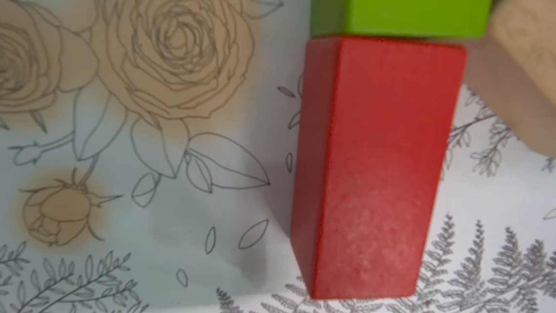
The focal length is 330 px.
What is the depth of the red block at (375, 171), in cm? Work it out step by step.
True size ~ 5.6 cm
Edge pixels: (364, 298), (387, 39)
Apparent size = sqrt((387 - 364)**2 + (298 - 39)**2) = 260 px
Depth = focal length * true size / apparent size = 330 * 5.6 / 260 = 7.1 cm
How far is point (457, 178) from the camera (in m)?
0.11
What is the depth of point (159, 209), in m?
0.10
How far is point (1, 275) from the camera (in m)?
0.10
